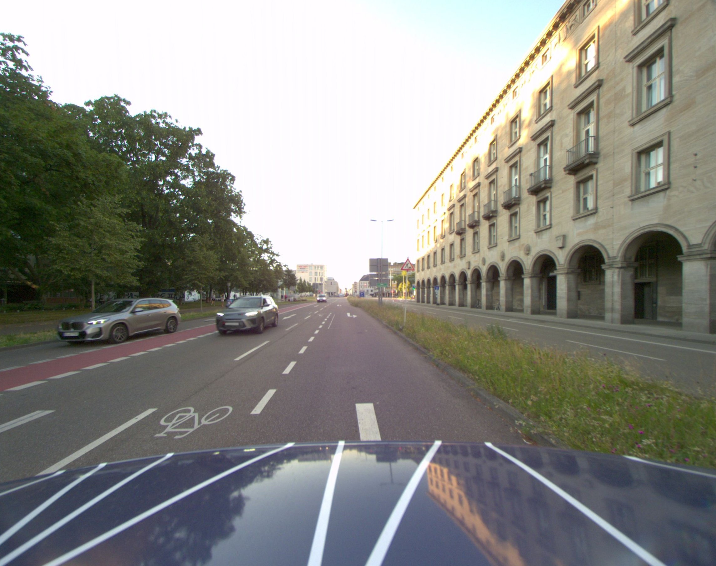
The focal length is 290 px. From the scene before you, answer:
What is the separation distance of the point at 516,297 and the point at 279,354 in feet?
98.6

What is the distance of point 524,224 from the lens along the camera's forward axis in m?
24.5

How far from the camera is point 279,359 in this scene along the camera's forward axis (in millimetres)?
7262

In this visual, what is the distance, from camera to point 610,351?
9374 millimetres

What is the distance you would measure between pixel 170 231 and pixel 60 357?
680 inches

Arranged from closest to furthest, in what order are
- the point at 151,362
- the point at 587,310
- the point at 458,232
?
the point at 151,362 < the point at 587,310 < the point at 458,232

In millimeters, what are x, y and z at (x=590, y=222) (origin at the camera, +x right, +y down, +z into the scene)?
(13779, -3535, 18185)

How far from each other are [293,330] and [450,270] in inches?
1251

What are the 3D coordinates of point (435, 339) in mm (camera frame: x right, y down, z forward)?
(2052, 1533, 7796)

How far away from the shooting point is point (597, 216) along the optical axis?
17688mm

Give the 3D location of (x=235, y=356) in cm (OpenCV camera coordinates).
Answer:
(-354, 211, 788)

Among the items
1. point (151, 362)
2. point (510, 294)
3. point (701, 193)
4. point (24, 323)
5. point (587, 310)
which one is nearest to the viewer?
point (151, 362)

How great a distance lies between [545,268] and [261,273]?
35.8m

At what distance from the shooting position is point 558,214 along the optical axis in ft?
68.1

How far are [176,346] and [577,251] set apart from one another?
2266 cm

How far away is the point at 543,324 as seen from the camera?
17.9 m

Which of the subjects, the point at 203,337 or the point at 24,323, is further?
the point at 24,323

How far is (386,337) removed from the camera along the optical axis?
35.4ft

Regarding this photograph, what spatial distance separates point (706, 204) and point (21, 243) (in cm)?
2936

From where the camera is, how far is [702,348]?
10.7m

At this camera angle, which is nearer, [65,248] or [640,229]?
[65,248]

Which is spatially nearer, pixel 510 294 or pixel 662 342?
pixel 662 342

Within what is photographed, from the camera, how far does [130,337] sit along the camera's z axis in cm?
1006
